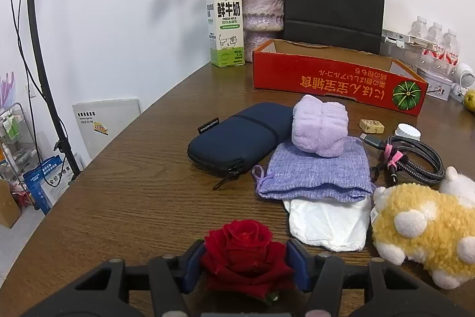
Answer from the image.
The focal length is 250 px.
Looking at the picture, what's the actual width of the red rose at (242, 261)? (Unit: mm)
45 millimeters
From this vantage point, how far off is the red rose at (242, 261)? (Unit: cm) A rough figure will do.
13 centimeters
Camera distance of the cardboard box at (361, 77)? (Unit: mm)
355 millimeters
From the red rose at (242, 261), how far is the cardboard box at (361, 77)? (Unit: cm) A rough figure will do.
38 centimeters
